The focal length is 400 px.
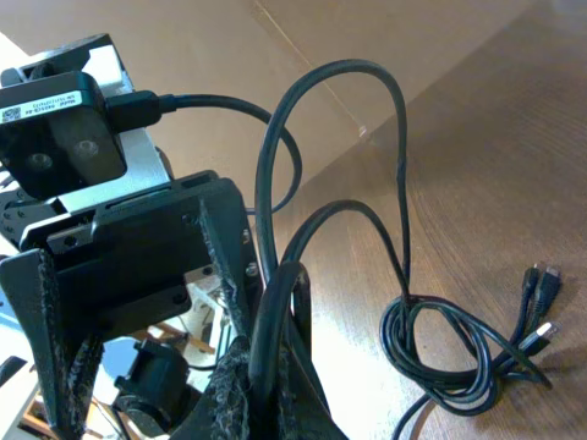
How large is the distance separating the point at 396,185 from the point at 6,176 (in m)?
0.53

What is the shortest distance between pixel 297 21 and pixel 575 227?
608 millimetres

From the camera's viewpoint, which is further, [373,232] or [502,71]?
[502,71]

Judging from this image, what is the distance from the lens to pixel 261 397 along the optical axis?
7.1 cm

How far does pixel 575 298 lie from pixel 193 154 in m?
0.77

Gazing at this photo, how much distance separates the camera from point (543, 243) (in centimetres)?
40.6

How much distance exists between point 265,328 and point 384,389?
1.257ft

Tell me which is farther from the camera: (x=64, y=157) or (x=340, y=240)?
(x=340, y=240)

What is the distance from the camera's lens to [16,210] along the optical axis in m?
0.26

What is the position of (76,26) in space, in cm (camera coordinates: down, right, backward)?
(-38.5, -43.1, -75.3)

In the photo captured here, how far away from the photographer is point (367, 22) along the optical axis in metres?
0.79

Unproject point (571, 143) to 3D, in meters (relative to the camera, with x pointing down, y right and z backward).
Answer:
(-0.087, 0.317, -0.472)

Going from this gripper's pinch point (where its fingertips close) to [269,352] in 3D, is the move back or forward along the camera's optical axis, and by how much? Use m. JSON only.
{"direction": "back", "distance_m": 0.020}

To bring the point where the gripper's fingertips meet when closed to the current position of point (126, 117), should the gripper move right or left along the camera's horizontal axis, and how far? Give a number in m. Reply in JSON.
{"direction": "left", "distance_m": 0.064}

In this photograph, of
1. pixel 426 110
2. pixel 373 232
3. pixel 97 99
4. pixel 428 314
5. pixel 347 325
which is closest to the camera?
pixel 97 99

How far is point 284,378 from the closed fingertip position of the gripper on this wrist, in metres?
0.02

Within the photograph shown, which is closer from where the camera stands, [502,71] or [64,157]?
[64,157]

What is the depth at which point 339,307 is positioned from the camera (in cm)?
55.4

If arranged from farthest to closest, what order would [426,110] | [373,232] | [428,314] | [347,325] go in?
[426,110] → [373,232] → [347,325] → [428,314]

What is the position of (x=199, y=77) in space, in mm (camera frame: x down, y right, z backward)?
(-298, -196, -817)

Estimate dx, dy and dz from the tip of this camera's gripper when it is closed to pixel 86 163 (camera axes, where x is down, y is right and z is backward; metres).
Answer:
(-0.058, -0.080, -0.066)

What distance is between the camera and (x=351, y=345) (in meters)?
0.49

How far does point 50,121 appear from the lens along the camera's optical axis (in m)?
0.14

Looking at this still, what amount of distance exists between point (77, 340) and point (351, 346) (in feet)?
1.20

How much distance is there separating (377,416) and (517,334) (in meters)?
0.15

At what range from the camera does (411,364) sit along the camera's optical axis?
365mm

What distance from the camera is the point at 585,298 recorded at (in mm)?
344
